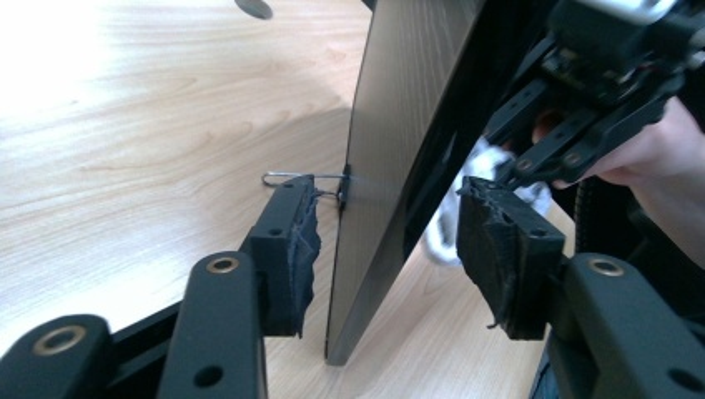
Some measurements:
Tell me if point <273, 168> is nearer to the camera than 0.23 meters.
Answer: No.
distance from camera to point <92, 266>? Tell me briefly.
Answer: The picture puts point <92, 266> at a depth of 0.211 meters.
Roughly how far is point <273, 168> from point <92, 266> in the actual scene? Answer in a sentence.
Answer: Point <92, 266> lies at a distance from point <273, 168> of about 0.152 meters.
Point <368, 270> vs point <561, 271>: how much deeper into the scene is the first? Tell me briefly.
Answer: Relative to point <561, 271>, point <368, 270> is further back by 0.045 meters.
